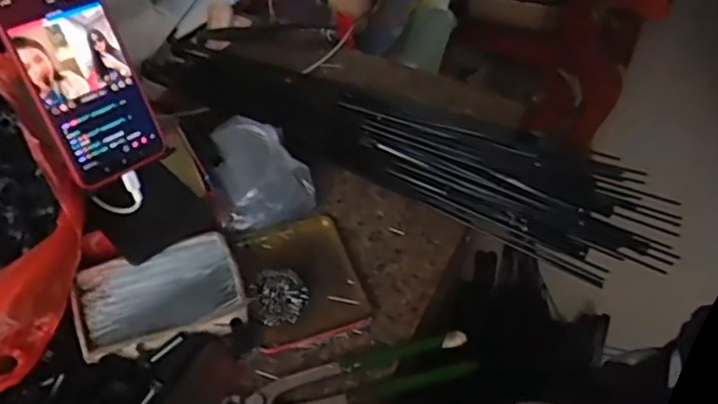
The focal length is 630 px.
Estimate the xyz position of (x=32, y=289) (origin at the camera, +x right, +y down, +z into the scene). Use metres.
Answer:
(-0.234, 0.062, 0.448)

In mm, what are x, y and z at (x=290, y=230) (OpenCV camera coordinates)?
(-65, 27, 589)

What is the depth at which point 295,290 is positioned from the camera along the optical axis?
53.5cm

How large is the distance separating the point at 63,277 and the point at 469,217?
0.356 metres

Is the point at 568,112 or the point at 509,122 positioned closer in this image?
the point at 509,122

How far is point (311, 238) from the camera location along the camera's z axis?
586 millimetres

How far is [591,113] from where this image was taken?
1.579m

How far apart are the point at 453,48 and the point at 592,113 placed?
0.391 metres

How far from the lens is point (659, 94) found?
4.465ft

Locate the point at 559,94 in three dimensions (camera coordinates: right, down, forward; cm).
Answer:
(49.4, -26.4, 153.9)

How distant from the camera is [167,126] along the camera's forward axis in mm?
662

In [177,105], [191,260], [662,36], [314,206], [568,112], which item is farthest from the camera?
[568,112]

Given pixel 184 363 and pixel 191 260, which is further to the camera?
pixel 191 260

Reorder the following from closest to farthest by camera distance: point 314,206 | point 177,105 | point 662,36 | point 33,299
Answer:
point 33,299 → point 314,206 → point 177,105 → point 662,36

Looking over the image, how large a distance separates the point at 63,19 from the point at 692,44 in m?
1.271

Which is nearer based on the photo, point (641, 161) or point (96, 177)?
point (96, 177)

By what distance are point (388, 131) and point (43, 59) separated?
0.328m

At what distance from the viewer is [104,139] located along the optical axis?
483 millimetres

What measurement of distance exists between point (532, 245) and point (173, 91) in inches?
16.65

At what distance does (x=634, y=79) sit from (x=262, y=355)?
3.795 ft

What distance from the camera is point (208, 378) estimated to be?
19.10 inches

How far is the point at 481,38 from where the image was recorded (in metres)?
1.597

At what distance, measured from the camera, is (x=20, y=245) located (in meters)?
0.471
